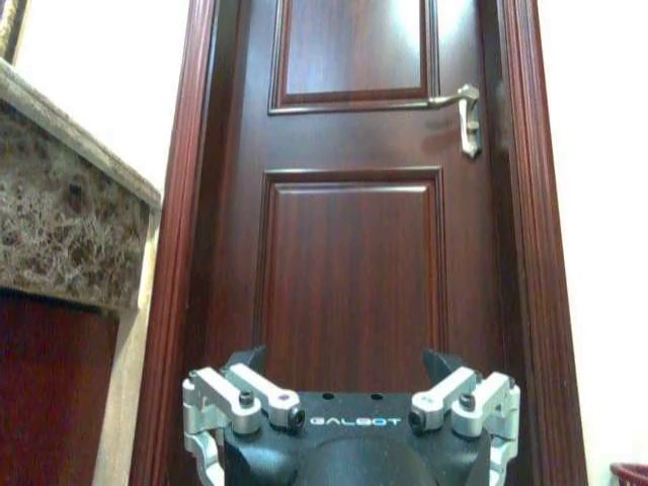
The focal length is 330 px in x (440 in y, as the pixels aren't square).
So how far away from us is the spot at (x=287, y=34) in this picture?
Roughly 36 inches

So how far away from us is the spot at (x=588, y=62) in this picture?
Roughly 26 inches

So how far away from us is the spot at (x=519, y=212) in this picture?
Roughly 25 inches

